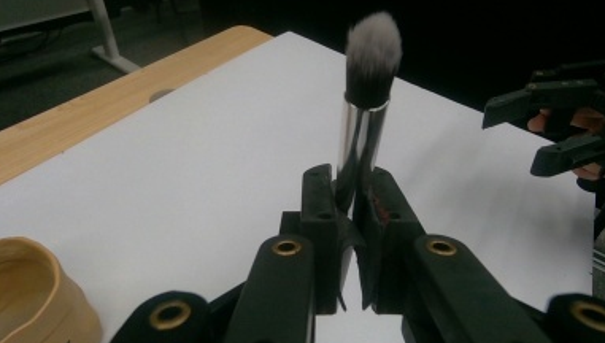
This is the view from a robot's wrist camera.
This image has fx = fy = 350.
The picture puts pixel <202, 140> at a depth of 15.3 inches.
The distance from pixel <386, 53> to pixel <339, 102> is 16.2 inches.
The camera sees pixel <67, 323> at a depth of 7.7 inches.
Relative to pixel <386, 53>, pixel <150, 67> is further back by 17.5 inches.
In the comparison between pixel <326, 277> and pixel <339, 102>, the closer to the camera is pixel <326, 277>.
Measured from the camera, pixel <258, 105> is 17.4 inches away.
